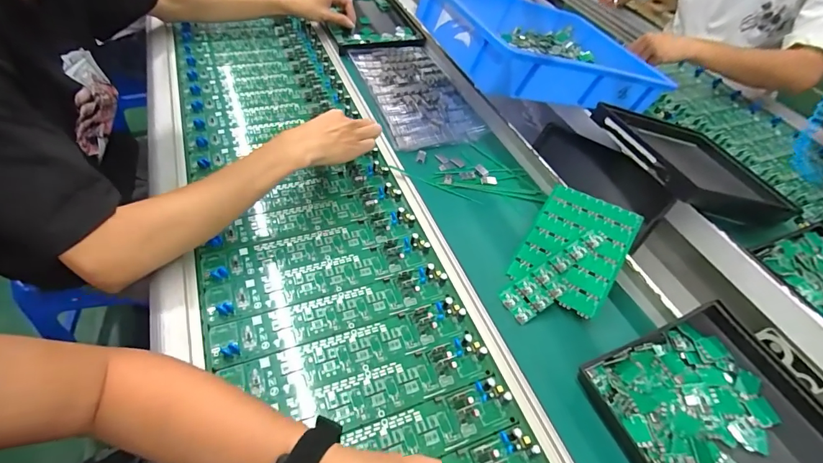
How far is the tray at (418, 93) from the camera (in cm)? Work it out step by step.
Edges: (349, 52), (487, 132)
Physical size ≈ 30.3 cm
Size in pixels = √((487 − 349)² + (132 − 52)²) = 160 px
Focal length ≈ 410 px
Depth = focal length × physical size ÷ size in pixels = 410 × 30.3 ÷ 160 = 77.6 cm
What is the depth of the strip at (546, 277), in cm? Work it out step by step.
Edges: (509, 310), (605, 239)
Physical size ≈ 14.8 cm
Size in pixels = √((605 − 509)² + (310 − 239)²) = 119 px
Depth = focal length × physical size ÷ size in pixels = 410 × 14.8 ÷ 119 = 51.0 cm
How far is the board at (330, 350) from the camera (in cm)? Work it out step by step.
Edges: (233, 383), (466, 313)
Physical size ≈ 26.6 cm
Size in pixels = √((466 − 233)² + (383 − 313)²) = 243 px
Depth = focal length × physical size ÷ size in pixels = 410 × 26.6 ÷ 243 = 44.9 cm
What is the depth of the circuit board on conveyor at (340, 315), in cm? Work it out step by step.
Edges: (209, 348), (445, 278)
Physical size ≈ 28.5 cm
Size in pixels = √((445 − 209)² + (348 − 278)²) = 246 px
Depth = focal length × physical size ÷ size in pixels = 410 × 28.5 ÷ 246 = 47.5 cm
